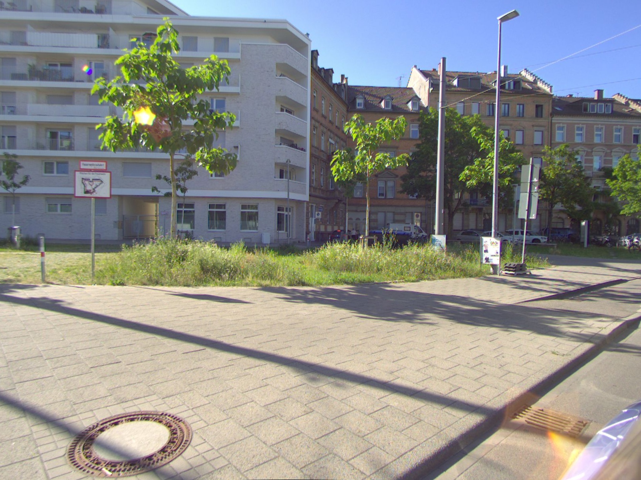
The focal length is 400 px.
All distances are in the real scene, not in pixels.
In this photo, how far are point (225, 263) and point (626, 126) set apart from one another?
204ft

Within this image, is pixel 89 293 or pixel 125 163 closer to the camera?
pixel 89 293

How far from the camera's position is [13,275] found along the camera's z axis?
8.82 metres

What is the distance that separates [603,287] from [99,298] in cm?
1361

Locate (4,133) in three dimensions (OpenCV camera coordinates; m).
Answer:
(-26.71, -8.72, 31.67)

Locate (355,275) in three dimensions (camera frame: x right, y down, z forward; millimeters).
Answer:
(936, 914, 10767)

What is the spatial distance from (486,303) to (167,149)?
7.86 metres

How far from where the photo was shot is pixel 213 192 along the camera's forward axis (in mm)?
33253

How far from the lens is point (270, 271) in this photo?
10.1 meters

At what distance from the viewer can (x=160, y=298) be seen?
6846mm

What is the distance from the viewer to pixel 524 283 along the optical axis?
11.5 meters

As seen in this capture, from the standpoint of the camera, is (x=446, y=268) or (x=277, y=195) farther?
(x=277, y=195)

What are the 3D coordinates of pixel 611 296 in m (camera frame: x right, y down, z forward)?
(7.32, 1.36, 10.62)

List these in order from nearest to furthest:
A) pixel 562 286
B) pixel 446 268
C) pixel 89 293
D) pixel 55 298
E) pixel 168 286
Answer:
pixel 55 298, pixel 89 293, pixel 168 286, pixel 562 286, pixel 446 268

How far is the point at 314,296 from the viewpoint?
25.8 feet

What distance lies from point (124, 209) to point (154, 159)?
551cm

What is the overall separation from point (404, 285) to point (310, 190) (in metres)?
29.3

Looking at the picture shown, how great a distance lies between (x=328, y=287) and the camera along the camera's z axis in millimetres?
8935

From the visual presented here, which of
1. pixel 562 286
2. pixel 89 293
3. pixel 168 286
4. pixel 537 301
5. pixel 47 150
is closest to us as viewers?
pixel 89 293

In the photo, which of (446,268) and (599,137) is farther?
(599,137)

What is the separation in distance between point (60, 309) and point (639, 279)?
17.4 m

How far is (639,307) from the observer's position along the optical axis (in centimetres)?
897

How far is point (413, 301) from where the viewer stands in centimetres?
787
